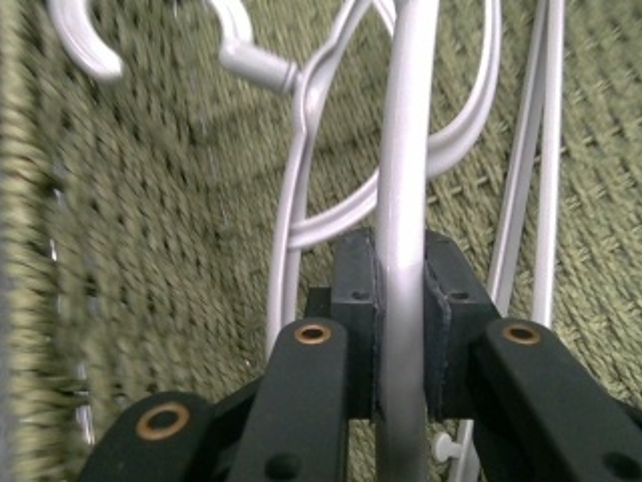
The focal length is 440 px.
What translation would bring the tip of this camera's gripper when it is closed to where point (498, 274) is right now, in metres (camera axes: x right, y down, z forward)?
(0.059, 0.007, 0.069)

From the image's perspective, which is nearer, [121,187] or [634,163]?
[121,187]

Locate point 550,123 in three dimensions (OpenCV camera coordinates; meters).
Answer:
(0.107, -0.055, 0.195)

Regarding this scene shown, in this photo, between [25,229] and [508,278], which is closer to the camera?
[25,229]

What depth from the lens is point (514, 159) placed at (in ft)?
0.638

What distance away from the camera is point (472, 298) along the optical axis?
0.255 ft

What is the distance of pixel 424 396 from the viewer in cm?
8.5

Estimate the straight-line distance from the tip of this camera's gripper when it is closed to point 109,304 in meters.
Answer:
0.070

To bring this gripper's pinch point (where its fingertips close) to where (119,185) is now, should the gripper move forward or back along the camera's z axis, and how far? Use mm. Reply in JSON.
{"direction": "forward", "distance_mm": 25}

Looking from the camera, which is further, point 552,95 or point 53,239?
point 552,95

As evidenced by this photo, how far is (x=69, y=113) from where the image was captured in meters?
0.124

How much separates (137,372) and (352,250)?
64mm

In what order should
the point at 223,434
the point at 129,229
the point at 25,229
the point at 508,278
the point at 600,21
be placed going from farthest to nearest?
1. the point at 600,21
2. the point at 508,278
3. the point at 129,229
4. the point at 25,229
5. the point at 223,434

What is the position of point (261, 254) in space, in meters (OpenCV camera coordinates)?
(-0.028, 0.006, 0.208)

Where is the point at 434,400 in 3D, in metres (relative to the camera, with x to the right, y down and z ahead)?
(0.022, 0.030, 0.081)

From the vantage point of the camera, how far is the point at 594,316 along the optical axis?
170mm

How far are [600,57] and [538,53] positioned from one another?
0.029m

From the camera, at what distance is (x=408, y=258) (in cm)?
9.1

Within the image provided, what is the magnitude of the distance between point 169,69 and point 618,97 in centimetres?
22.3

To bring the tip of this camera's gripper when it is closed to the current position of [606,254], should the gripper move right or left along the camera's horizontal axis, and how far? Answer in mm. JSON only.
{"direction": "right", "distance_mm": 104}

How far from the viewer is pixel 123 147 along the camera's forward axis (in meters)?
0.150

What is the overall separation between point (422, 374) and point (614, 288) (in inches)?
5.20

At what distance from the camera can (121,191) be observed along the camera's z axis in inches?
5.39

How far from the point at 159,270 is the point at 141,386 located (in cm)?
4.2

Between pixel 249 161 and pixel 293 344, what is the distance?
6.59 inches

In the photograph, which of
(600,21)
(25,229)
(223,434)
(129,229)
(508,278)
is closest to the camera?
(223,434)

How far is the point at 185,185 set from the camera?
19.8 cm
